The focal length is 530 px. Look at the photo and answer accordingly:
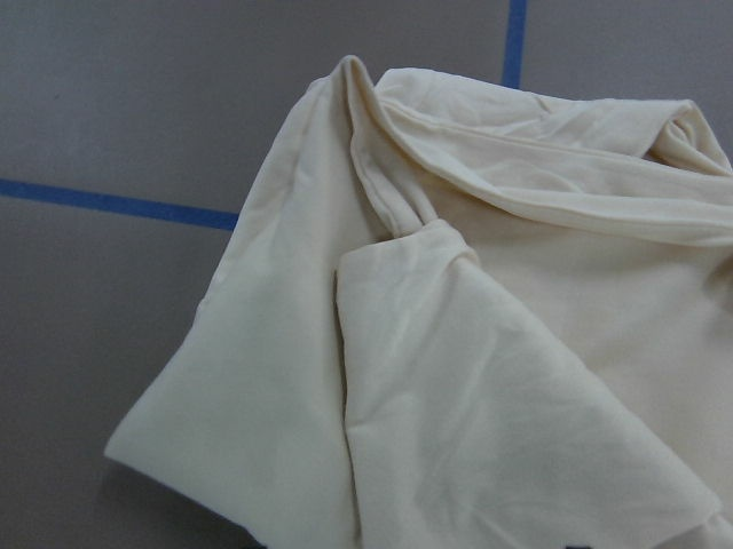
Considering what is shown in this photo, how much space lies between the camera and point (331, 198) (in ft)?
0.795

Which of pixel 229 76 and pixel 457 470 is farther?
pixel 229 76

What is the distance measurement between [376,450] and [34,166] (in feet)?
0.763

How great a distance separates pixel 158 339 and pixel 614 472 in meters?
0.198

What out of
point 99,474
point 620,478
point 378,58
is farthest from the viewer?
point 378,58

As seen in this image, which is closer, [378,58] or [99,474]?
[99,474]

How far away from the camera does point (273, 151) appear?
26.2 cm

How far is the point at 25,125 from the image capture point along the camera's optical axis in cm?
29.2

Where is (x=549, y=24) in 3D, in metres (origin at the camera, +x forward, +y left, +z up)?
(0.303, -0.104, 0.143)

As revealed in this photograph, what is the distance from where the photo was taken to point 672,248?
24.0 centimetres

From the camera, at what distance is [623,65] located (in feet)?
0.949

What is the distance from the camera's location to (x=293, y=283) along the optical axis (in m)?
0.226

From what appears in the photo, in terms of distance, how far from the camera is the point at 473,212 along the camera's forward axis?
0.246 m

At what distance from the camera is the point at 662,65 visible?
11.35 inches

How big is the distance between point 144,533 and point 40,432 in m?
0.066

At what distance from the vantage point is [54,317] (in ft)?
0.815

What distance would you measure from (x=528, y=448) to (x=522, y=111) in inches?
6.42

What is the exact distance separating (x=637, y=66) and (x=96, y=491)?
0.336 meters

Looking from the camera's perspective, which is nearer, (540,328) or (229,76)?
(540,328)

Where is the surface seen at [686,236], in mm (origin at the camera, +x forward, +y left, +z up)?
(239, -144, 17)

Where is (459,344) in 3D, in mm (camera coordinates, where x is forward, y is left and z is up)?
(215, -37, -29)

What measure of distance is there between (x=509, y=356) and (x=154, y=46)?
26.6cm

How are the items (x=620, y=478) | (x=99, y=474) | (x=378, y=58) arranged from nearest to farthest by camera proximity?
1. (x=620, y=478)
2. (x=99, y=474)
3. (x=378, y=58)
